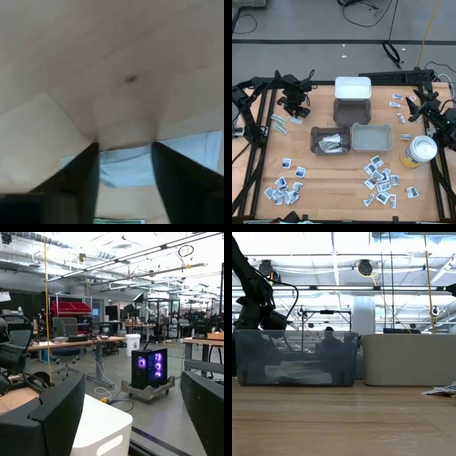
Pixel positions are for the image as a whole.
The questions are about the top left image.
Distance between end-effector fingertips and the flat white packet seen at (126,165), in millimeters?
11 mm

